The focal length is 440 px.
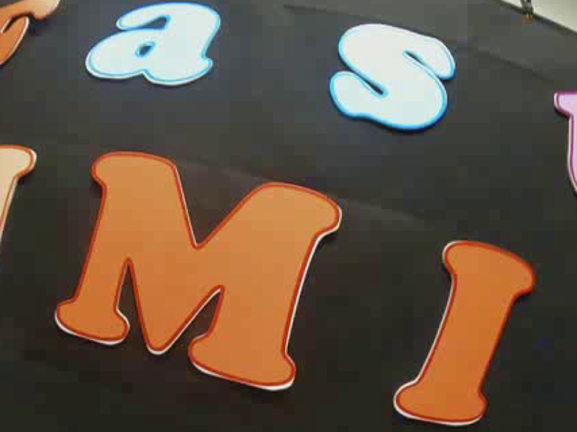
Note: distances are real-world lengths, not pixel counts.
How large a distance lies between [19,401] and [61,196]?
1.212 ft

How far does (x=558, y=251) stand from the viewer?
1.977ft

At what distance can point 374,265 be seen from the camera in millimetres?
575

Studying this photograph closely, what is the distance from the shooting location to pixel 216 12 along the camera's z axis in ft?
2.380

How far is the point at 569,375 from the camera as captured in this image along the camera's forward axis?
54.1 cm

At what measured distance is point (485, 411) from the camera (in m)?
0.530

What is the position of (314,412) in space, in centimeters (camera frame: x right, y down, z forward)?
(4.1, 29.4, 52.3)

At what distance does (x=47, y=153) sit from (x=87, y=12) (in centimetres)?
39.6

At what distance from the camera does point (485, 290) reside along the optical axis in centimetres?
57.2

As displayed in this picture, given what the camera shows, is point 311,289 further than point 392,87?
No

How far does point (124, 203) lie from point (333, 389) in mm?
411

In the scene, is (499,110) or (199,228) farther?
(499,110)

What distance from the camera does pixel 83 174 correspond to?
60.8cm

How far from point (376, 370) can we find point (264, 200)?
301mm

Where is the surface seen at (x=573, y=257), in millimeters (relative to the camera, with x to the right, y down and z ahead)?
(469, 42, 601)

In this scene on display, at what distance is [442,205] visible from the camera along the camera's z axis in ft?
2.001

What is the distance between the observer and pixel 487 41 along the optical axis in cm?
75.1

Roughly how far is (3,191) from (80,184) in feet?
0.480

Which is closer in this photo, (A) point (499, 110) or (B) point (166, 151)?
(B) point (166, 151)

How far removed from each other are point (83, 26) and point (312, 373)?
836mm

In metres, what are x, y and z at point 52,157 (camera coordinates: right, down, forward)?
(-0.367, -0.126, 0.619)
